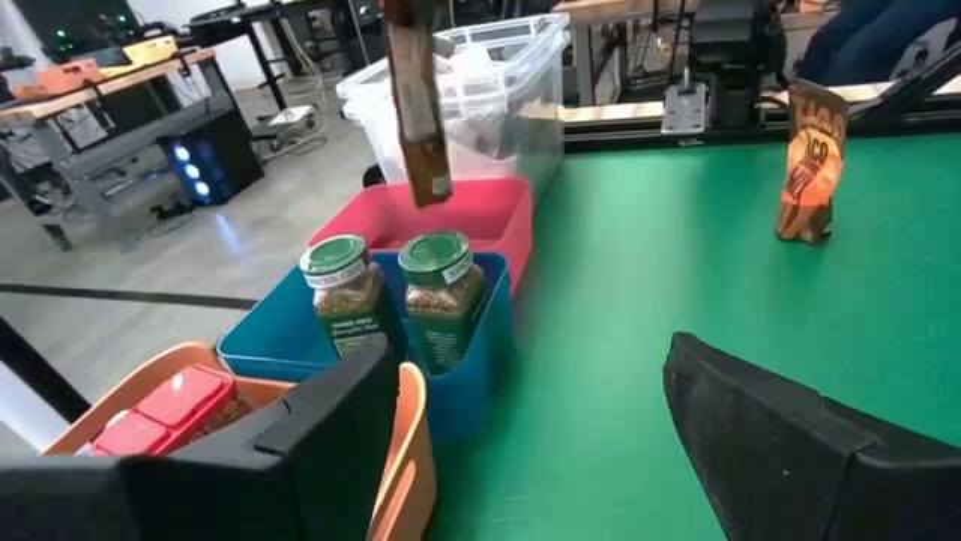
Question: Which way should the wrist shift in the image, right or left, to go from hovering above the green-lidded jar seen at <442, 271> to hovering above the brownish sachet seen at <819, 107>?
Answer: Right

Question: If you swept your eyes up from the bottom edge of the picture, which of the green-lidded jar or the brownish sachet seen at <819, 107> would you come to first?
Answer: The green-lidded jar

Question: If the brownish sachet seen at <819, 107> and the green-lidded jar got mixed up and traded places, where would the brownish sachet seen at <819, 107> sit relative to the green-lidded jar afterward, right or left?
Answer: Left

